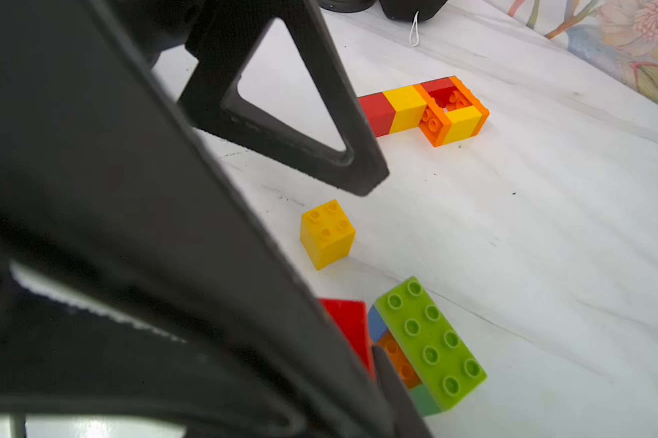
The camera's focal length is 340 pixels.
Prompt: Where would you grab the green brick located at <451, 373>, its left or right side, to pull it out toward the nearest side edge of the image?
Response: Right.

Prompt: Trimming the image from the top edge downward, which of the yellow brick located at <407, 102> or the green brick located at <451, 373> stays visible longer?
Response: The green brick.

